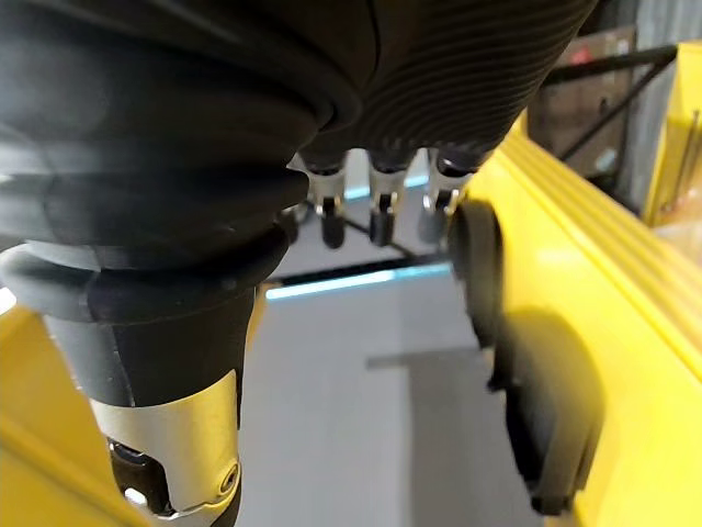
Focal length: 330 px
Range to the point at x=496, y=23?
2.4 inches
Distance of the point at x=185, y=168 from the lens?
2.1 inches
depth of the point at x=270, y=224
2.9 inches
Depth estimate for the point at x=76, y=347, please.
2.6 inches
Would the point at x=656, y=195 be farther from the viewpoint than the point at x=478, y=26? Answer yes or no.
yes
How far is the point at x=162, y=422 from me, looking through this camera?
3.3 inches
